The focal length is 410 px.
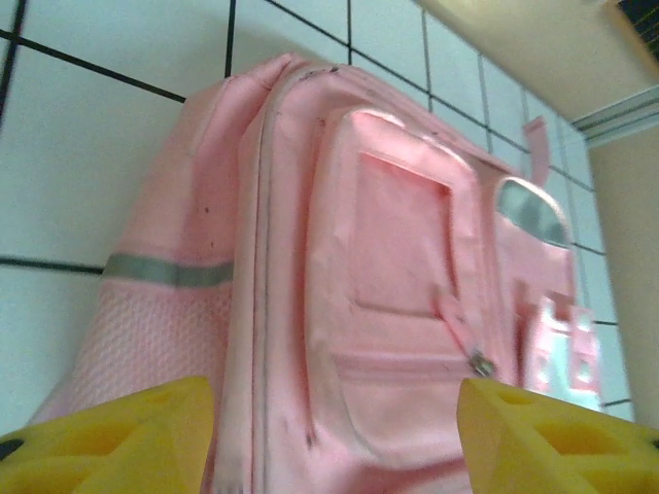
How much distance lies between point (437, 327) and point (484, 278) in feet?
0.190

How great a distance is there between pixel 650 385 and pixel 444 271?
55.8 centimetres

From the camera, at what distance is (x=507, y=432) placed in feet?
0.233

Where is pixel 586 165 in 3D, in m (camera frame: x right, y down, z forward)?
(0.401, -0.130, 0.625)

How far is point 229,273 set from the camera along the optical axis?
0.167 m

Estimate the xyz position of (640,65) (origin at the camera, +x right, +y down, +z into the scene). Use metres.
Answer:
(0.426, -0.250, 0.548)

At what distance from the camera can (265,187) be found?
0.513 feet

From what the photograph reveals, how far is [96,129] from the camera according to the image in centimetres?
19.3

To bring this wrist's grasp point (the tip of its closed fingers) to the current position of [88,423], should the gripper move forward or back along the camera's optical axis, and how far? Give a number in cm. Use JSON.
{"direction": "back", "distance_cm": 2.3}

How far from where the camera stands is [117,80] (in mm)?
204

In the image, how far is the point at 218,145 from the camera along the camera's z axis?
0.574 feet

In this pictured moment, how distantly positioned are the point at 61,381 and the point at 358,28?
322 mm

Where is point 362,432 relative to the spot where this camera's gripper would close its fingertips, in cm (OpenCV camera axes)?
(1.1, 3.1, 4.9)

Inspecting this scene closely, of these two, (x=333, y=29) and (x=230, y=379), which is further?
(x=333, y=29)

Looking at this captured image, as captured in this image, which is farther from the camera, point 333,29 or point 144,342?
point 333,29

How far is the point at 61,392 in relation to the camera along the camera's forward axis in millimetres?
161

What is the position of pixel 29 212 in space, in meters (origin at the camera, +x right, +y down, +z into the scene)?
(-0.126, -0.016, 0.170)

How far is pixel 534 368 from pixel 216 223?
189 mm

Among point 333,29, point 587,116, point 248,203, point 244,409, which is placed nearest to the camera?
point 244,409

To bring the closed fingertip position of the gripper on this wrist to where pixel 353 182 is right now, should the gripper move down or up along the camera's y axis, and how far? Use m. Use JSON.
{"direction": "up", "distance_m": 0.064}

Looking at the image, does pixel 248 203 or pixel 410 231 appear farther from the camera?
pixel 410 231

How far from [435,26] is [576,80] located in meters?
0.288

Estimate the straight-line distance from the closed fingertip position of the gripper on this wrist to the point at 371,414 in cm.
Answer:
6.2

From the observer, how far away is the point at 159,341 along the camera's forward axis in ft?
0.494

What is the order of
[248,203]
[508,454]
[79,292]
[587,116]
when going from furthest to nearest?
1. [587,116]
2. [79,292]
3. [248,203]
4. [508,454]

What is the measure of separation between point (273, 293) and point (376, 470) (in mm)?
77

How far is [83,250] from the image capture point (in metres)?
0.180
